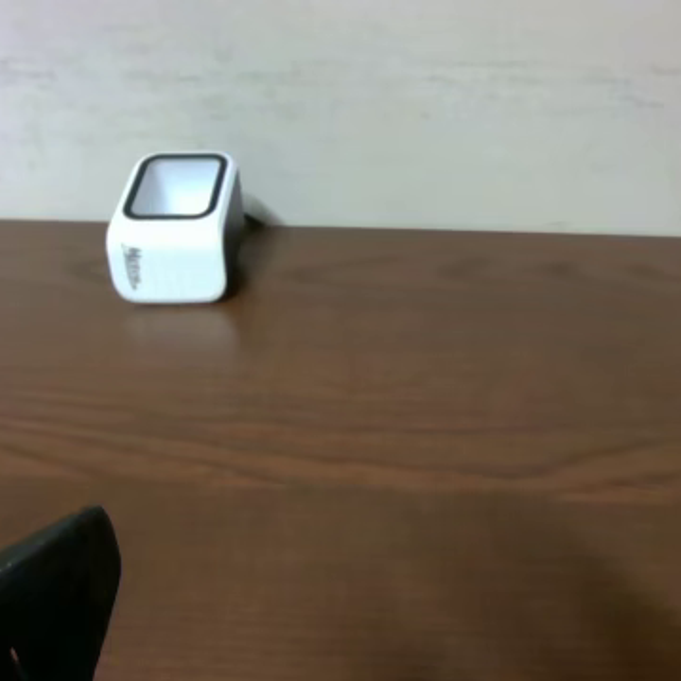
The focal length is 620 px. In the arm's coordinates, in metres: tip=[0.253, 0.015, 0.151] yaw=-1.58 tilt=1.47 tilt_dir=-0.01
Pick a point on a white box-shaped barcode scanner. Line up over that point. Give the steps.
White box-shaped barcode scanner: pixel (176, 227)
Where the gripper would land: below the picture
Offset right in the picture ≈ -0.178 m
Offset up in the picture ≈ 0.362 m
Picture right, in the arm's axes = (cos(yaw), sin(yaw)) = (cos(-1.58), sin(-1.58)) = (-0.009, -1.000)
Picture up, in the arm's axes = (-sin(yaw), cos(yaw)) = (1.000, -0.009)
Move = offset right × picture right + offset up × picture up = -0.178 × (-0.009, -1.000) + 0.362 × (1.000, -0.009) = (0.364, 0.175) m
New position = tip + move = (0.253, 0.015) + (0.364, 0.175) = (0.617, 0.190) m
Length of the move = √(0.364² + 0.175²) = 0.404 m
Lined up before the move (within 0.02 m)? 0.404 ≥ 0.02, so no
